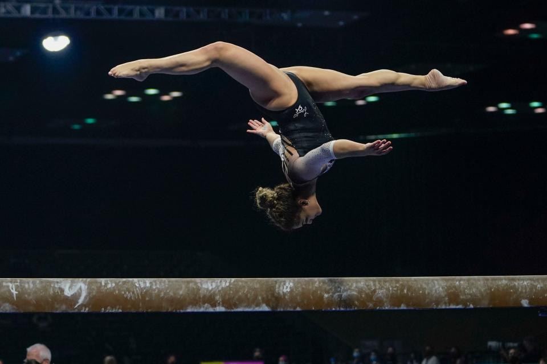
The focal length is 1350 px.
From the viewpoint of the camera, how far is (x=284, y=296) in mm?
7516

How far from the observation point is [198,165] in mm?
31625

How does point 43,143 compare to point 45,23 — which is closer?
point 45,23

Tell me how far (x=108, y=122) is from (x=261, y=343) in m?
5.92

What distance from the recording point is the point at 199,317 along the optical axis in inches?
1179

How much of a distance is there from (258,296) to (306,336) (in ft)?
75.4

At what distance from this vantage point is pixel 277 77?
26.2ft

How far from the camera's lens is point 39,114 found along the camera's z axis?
2669 centimetres

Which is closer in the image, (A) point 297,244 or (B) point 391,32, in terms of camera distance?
(B) point 391,32

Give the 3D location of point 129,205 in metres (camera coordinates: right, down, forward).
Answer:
(-3.30, 0.54, 30.83)

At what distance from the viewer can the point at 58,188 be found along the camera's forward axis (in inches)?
1192

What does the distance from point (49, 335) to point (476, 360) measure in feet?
32.1

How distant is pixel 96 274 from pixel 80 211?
1.83 m

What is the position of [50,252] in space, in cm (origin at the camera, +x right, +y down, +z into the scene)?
(-479, 153, 2908)

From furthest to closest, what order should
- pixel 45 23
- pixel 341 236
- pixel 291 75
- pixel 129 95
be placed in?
1. pixel 341 236
2. pixel 129 95
3. pixel 45 23
4. pixel 291 75

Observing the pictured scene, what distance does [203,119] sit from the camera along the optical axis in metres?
27.9

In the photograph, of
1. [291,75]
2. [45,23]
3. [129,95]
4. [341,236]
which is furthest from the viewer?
[341,236]

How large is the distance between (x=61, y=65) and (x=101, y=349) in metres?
8.23

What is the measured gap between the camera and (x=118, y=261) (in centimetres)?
2958

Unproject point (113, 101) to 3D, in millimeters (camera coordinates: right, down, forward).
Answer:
(-3038, -1533, 25672)

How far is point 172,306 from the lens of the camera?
7254 mm

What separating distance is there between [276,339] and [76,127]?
21.3ft

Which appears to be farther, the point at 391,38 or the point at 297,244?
the point at 297,244
